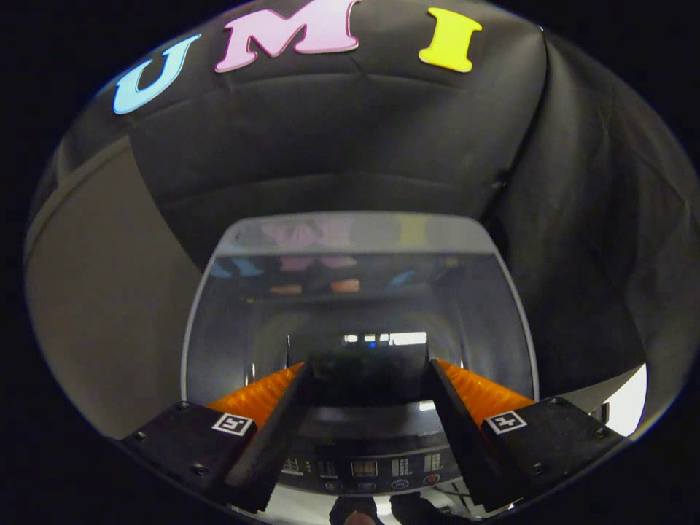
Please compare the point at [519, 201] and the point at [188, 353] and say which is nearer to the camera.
the point at [188, 353]
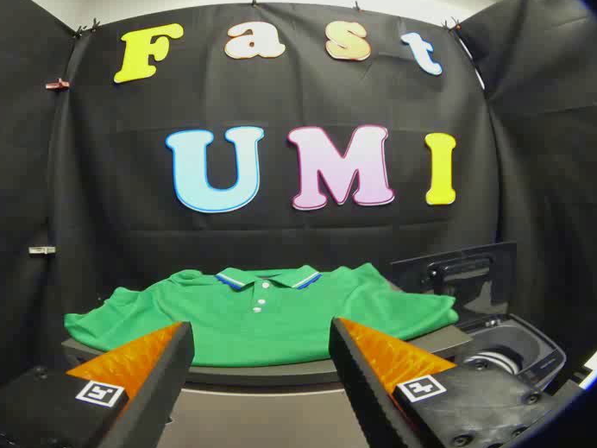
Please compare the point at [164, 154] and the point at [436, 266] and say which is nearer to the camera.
the point at [436, 266]
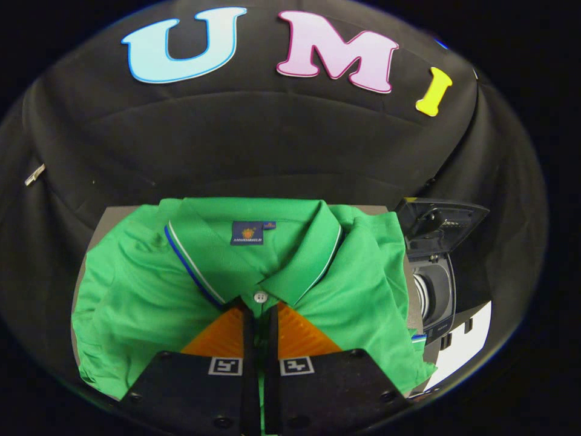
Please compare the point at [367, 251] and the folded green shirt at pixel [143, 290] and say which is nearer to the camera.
the folded green shirt at pixel [143, 290]
